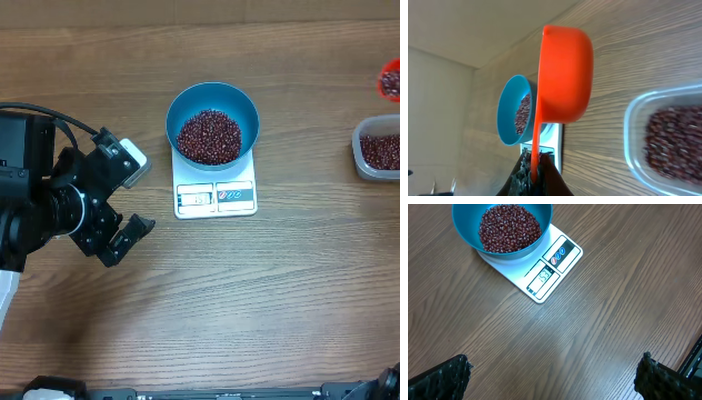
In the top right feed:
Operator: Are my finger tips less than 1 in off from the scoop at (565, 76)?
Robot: no
